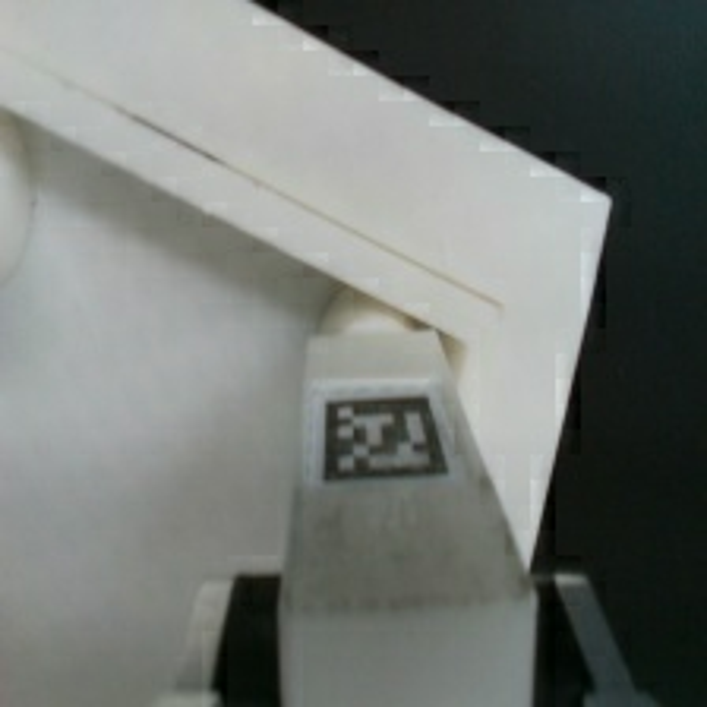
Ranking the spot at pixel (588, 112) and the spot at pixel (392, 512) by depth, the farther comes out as the spot at pixel (588, 112).
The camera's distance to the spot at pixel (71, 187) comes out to 14.1 centimeters.
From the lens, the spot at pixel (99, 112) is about 11.3 centimeters away.
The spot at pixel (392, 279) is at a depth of 12.0 centimeters.
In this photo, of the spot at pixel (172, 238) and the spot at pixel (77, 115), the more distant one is the spot at pixel (172, 238).
